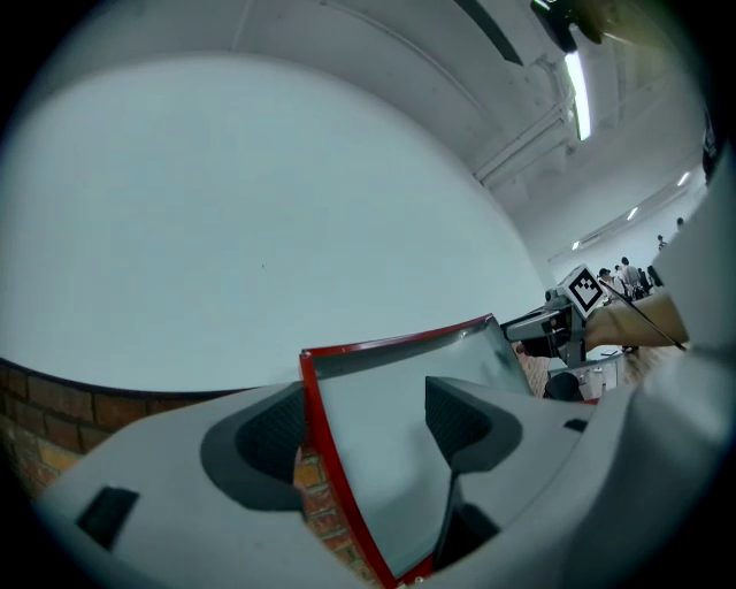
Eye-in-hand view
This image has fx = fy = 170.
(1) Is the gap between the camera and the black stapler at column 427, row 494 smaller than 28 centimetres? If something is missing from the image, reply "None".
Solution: None
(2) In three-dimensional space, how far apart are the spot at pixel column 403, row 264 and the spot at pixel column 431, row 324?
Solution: ~9.9 centimetres
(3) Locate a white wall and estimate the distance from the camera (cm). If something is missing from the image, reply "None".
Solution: column 231, row 174, 15.4 centimetres
